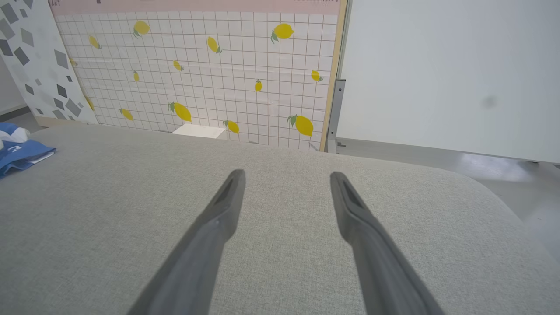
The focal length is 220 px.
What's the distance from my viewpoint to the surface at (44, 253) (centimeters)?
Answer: 23.6 centimeters
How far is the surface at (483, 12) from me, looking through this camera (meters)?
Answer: 0.743 meters
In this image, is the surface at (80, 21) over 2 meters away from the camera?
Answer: no
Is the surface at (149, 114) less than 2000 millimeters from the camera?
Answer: yes
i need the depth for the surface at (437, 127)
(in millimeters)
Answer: 989 millimeters
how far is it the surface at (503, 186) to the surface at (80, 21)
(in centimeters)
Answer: 207.5 centimeters
